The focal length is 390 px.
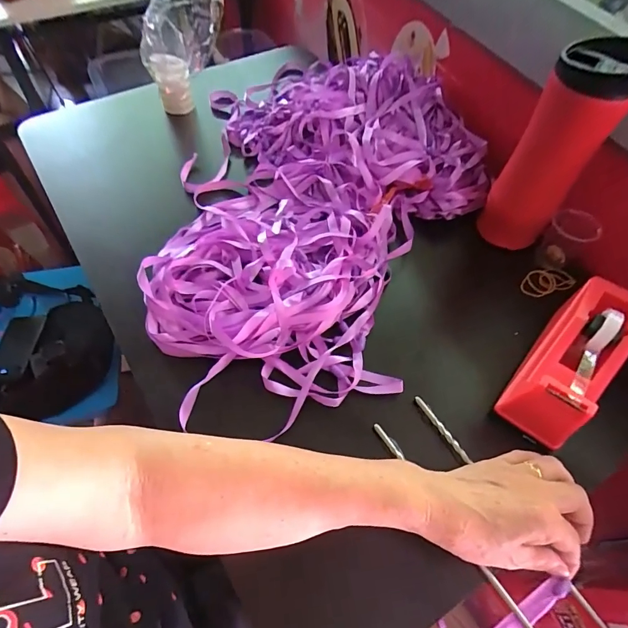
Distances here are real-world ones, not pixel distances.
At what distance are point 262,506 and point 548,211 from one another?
0.430 meters

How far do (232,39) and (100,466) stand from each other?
131.9 cm

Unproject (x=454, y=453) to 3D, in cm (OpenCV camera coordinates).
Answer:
(12.5, 12.6, 34.2)

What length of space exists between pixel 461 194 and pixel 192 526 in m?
0.460

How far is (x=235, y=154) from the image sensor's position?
23.08 inches

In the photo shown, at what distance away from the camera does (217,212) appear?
499mm

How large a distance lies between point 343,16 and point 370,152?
1.749ft

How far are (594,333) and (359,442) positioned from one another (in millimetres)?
222

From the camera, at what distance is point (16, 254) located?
1.445 meters

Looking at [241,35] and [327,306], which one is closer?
[327,306]

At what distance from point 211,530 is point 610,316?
36.5 cm

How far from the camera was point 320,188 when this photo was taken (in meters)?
0.521

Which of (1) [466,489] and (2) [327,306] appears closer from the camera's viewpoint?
(1) [466,489]

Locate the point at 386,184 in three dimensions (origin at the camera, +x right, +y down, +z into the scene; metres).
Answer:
(0.085, -0.150, 0.499)

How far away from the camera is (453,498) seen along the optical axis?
10.60 inches

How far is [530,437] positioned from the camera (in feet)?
1.155

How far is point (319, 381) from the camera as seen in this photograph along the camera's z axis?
14.89 inches

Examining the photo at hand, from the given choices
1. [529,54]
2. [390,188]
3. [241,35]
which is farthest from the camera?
[241,35]

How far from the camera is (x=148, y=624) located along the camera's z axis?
301 mm

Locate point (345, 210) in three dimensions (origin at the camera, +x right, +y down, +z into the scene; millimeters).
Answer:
(36, -118, 486)

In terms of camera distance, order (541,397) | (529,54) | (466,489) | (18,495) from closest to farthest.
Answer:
(18,495), (466,489), (541,397), (529,54)

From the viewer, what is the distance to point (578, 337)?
35.2 centimetres

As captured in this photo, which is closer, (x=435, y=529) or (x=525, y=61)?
(x=435, y=529)
